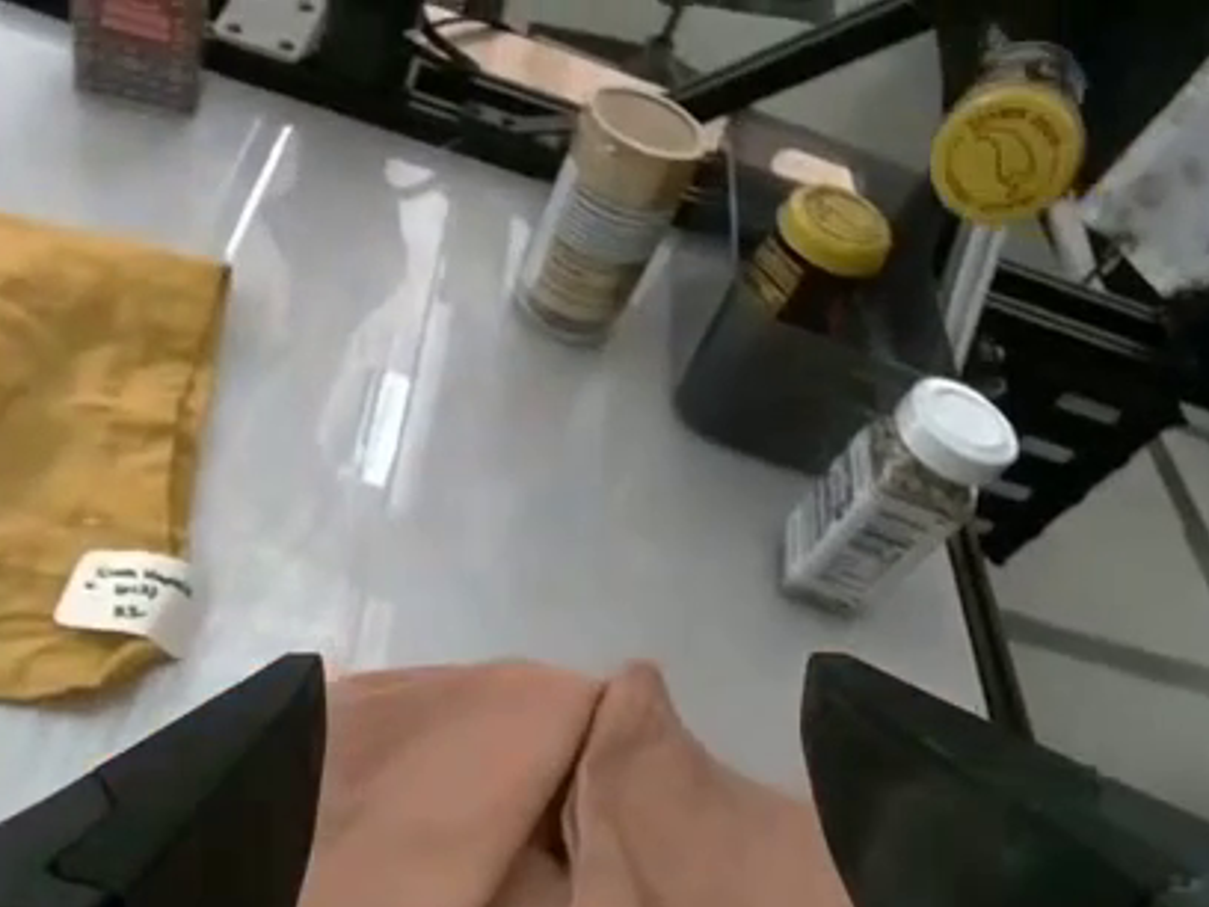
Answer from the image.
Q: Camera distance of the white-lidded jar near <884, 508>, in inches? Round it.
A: 15 in
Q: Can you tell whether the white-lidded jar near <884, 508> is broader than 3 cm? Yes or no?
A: yes
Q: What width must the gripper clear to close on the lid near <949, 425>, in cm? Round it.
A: 4 cm
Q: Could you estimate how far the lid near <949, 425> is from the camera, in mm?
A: 360 mm
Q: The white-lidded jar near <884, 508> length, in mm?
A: 111 mm
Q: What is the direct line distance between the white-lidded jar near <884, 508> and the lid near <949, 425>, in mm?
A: 40 mm
